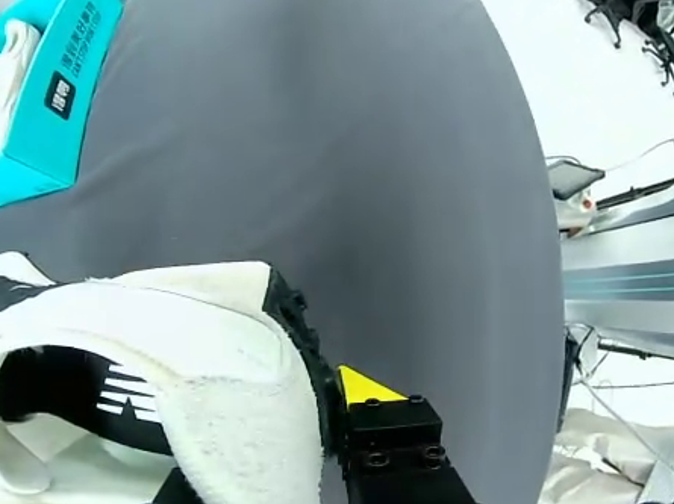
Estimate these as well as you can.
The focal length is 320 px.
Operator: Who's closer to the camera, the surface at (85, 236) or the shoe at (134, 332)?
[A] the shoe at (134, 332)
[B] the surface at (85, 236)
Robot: [A]
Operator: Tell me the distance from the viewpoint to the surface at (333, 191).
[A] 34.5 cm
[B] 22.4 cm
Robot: [A]
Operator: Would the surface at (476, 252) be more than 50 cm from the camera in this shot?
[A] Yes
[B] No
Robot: [B]
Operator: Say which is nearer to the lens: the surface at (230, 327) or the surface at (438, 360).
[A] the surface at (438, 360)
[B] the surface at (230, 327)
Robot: [B]
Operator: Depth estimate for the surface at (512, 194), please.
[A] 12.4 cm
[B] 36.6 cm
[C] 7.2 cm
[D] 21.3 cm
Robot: [B]
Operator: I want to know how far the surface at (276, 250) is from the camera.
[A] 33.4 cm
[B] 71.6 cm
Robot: [A]
